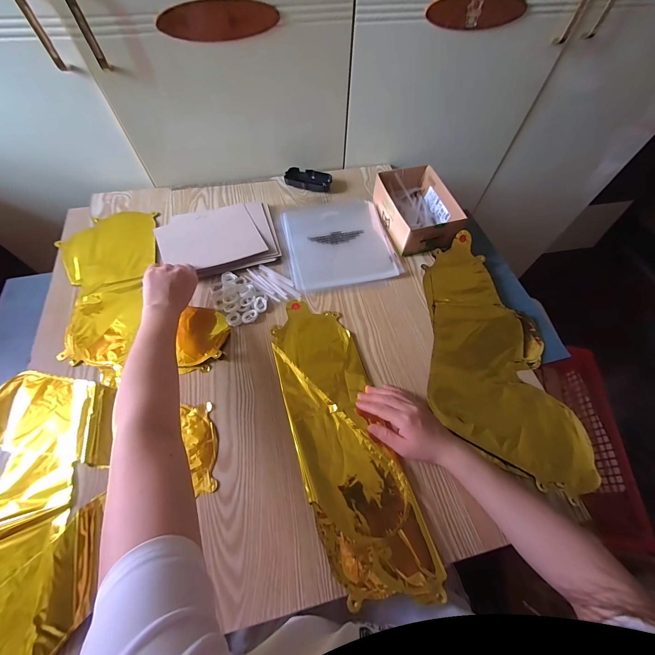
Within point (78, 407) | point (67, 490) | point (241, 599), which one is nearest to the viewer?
point (241, 599)

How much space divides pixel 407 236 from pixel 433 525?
18.29 inches

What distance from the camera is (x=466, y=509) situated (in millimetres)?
384

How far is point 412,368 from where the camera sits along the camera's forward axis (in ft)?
1.57

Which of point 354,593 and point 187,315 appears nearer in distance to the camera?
point 354,593

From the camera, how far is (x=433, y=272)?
57.8 centimetres

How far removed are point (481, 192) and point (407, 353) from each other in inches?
27.30

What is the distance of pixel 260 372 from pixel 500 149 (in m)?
0.87

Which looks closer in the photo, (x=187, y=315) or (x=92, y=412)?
(x=92, y=412)

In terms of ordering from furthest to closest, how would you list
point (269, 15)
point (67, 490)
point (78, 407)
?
point (269, 15)
point (78, 407)
point (67, 490)

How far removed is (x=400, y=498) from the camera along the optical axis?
38.1 centimetres

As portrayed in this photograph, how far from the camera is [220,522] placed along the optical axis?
1.212 ft

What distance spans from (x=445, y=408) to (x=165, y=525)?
382 mm

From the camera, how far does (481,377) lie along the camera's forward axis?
470mm

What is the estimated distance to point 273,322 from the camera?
513 millimetres

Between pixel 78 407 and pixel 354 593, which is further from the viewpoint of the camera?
pixel 78 407

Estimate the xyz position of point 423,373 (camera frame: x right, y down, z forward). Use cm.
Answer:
(15.9, 7.7, 47.4)

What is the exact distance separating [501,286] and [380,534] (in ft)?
1.64

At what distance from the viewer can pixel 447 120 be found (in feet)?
2.56

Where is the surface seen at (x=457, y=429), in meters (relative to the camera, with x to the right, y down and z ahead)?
(0.196, 0.153, 0.433)

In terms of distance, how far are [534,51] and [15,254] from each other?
4.600 feet

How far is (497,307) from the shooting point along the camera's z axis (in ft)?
1.78

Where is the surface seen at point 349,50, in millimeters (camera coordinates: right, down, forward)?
(42, -534, 553)
